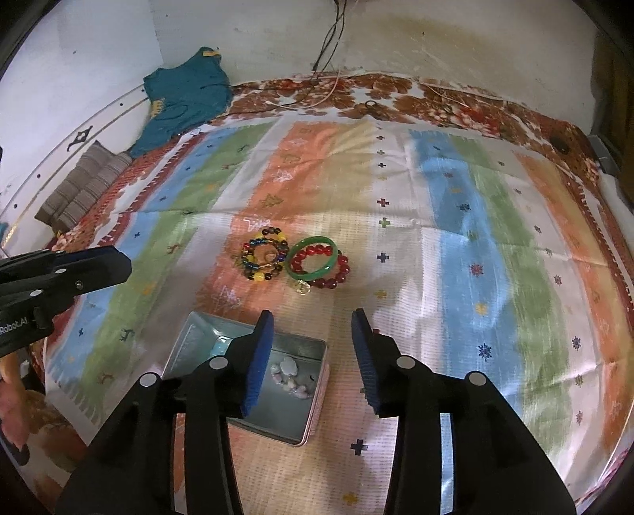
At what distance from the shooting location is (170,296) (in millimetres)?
296

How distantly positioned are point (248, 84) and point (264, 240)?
0.897m

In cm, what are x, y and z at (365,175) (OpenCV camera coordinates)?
(8.9, -15.3, 42.1)

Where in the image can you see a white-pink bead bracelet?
(289, 372)

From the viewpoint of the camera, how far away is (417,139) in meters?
0.507

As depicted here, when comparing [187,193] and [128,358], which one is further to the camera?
[187,193]

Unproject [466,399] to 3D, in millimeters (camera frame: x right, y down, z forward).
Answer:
(47, 44, 57)

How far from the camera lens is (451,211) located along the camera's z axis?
13.71 inches

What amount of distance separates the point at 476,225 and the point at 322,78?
824 mm

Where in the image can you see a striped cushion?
(80, 183)

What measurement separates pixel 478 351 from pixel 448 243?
0.157 metres

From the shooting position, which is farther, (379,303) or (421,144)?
(421,144)

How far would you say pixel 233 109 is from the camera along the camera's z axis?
740mm

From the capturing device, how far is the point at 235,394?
0.217 feet

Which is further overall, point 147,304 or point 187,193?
point 187,193

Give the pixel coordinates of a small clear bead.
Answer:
[302,287]

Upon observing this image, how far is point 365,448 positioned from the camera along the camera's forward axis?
0.167m

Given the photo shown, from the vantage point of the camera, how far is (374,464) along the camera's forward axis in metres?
0.156

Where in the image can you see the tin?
(317, 396)

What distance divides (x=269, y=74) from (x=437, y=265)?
1.031m

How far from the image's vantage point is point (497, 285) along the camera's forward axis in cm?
26.7
